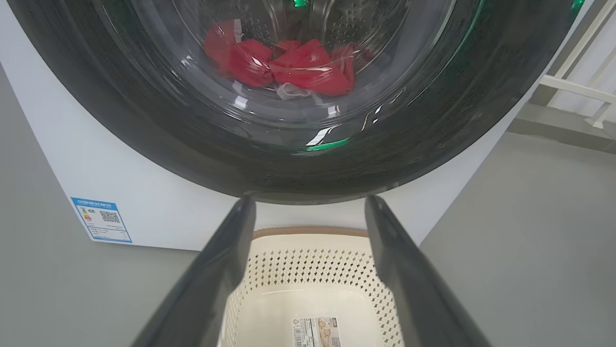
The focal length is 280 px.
Is the blue label @ [101, 218] in excess of 10 inches from the lens? (yes/no)
yes
What is the Euclidean distance between the surface at [122, 116] and the blue label @ [101, 218]? Reply in plain English.
My estimate is 10.8 inches.
If I drew a straight line from the surface at [366, 137] to the surface at [265, 227], how long would it be? Reply in plain English.
Approximately 9.7 inches.
Checking: how far is the surface at [265, 227] from my camera right now? Reply in plain English.
18.8 inches.
Looking at this photo, what's the depth of the surface at [344, 266]? Reply in plain English.
I'd estimate 20.3 inches.
What is the depth value of the surface at [365, 264]? Reply in plain English.
20.1 inches or so.
Say the depth of the surface at [122, 116]. Reply in plain English.
That's 11.6 inches.
Is distance camera to the surface at [42, 36] smaller than 7 inches? (yes/no)
no
